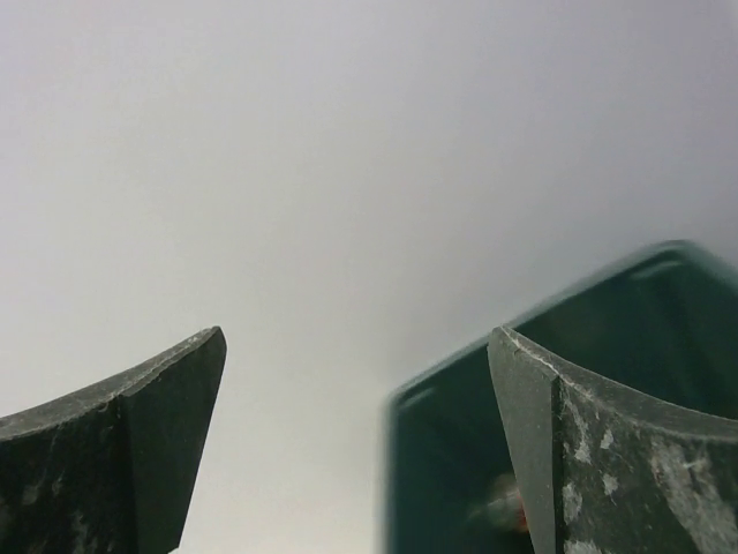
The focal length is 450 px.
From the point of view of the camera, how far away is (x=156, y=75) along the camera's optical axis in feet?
1.172

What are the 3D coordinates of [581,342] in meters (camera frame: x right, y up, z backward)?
(0.201, -0.059, -0.432)

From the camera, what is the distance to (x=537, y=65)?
1.145ft

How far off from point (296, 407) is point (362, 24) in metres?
0.371

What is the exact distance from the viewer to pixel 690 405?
45.4 cm

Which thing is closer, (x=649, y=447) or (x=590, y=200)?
(x=649, y=447)

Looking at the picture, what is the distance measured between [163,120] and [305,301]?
0.199 metres

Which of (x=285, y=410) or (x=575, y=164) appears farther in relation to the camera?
(x=285, y=410)

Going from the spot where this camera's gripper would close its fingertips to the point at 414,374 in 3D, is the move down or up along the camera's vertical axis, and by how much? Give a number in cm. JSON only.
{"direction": "down", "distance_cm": 7.8}

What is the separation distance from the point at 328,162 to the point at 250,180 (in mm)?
69

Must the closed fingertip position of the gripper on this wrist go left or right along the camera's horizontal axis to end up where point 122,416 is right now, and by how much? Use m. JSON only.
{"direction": "left", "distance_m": 0.045}

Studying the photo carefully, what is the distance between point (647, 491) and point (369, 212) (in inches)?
13.83

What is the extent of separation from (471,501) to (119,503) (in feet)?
1.508

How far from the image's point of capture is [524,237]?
16.06 inches

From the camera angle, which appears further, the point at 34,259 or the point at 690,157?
the point at 34,259

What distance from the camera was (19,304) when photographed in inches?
17.63

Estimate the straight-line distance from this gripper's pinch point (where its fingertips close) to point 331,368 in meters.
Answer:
0.330

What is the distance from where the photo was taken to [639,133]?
1.209 feet

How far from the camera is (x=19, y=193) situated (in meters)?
0.401

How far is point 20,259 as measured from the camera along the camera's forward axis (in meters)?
0.428

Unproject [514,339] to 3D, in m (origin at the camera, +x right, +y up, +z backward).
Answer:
(0.040, -0.017, -0.128)

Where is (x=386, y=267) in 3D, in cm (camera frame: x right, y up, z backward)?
(1.3, 1.2, -42.3)

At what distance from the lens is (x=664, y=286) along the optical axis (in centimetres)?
38.9

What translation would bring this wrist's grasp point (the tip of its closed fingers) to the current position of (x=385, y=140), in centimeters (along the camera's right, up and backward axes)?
(1.7, 13.6, -22.6)

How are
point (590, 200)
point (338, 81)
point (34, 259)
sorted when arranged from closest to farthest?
1. point (338, 81)
2. point (590, 200)
3. point (34, 259)

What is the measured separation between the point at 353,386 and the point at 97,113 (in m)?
0.342

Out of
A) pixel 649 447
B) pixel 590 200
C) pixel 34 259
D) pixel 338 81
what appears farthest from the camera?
pixel 34 259
